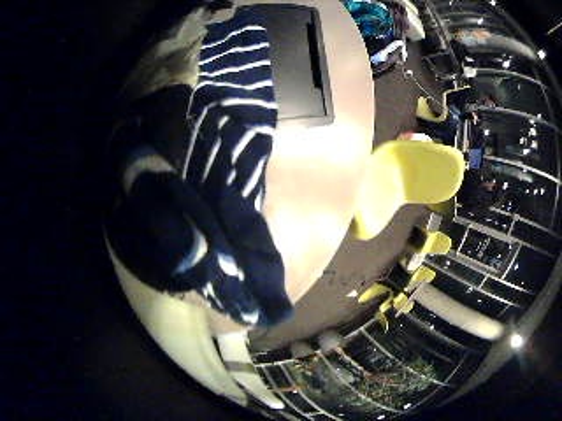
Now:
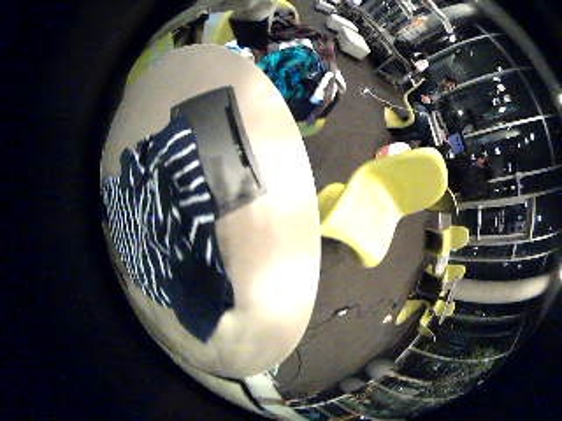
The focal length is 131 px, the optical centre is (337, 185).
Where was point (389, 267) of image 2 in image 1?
[372, 245]
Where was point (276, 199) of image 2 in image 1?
[338, 134]
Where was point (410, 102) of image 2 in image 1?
[447, 101]
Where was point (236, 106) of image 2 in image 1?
[320, 29]
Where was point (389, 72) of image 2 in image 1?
[435, 65]
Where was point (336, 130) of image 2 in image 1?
hidden
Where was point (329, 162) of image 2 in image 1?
hidden
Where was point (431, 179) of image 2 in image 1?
[444, 180]
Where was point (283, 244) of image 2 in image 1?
[329, 184]
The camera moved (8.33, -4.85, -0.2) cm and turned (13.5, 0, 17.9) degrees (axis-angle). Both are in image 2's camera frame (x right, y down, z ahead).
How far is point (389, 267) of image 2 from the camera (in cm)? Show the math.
In image 1: (372, 245)
Lens distortion: too large to triangulate
Depth ≈ 143.2 cm
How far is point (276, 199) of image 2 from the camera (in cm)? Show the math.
In image 1: (338, 134)
Lens distortion: small
Without the rotation = (338, 134) rotated by (-13.5, 0, -17.9) degrees = (328, 169)
Parallax in x = 328 - 276 = 52 px
Pixels from centre = 328 - 337 = -9 px
Depth = (focal length * move right - pixels from centre * move ahead) / parallax = (131 * 8.33 - (-9) * (-0.2)) / 52 = (1091.23 - 1.8) / 52 = 1089.43 / 52 = 21.0 cm
